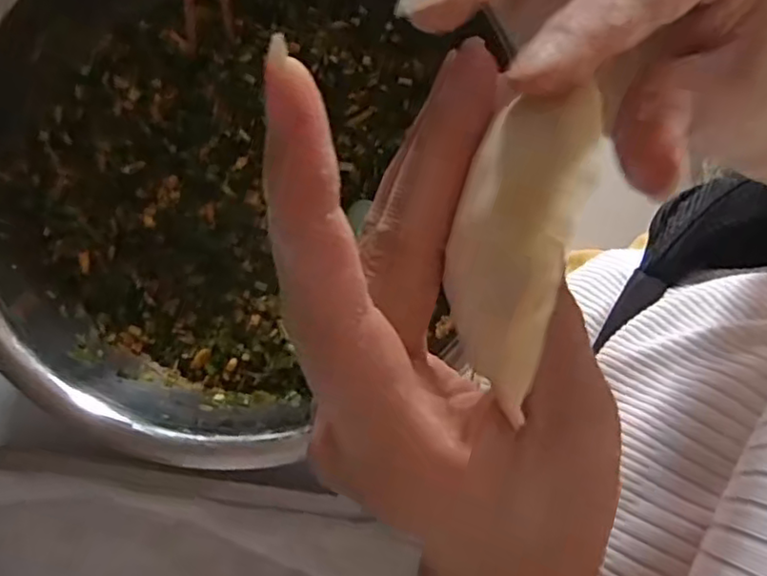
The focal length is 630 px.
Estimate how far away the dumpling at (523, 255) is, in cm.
12.4
